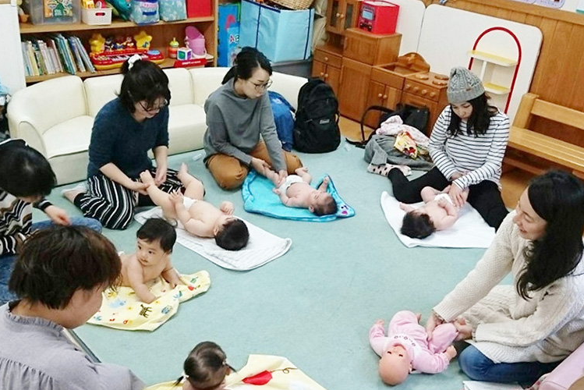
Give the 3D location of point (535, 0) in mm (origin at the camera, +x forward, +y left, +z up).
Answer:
(3843, -1689, 1351)

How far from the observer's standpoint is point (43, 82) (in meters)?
3.32

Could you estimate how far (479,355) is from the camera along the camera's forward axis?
1979 mm

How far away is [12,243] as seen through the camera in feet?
7.17

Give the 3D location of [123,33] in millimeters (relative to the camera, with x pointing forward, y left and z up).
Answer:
(4200, 1291, 1240)

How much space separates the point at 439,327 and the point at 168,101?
160 centimetres

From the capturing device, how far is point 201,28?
457 cm

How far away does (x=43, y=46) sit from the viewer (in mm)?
3653

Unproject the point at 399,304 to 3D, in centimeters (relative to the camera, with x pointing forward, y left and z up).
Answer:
(244, -48, -49)

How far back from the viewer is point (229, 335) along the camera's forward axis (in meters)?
2.14

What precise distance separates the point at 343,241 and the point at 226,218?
0.64 metres

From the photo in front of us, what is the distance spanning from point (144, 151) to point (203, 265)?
731 millimetres

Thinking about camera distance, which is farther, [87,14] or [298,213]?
[87,14]

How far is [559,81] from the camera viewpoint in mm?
3845

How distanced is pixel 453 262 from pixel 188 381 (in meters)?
1.64

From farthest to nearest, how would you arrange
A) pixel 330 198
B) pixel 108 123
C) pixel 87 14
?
pixel 87 14
pixel 330 198
pixel 108 123

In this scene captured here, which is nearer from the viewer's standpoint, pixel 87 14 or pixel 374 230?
pixel 374 230

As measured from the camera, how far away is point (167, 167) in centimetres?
311

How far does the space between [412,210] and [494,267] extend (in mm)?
1097

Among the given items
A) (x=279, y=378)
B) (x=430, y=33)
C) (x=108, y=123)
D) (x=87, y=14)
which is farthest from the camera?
(x=430, y=33)

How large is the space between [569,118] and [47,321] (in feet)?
12.0

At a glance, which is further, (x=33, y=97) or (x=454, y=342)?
(x=33, y=97)

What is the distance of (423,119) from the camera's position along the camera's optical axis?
4.16 m
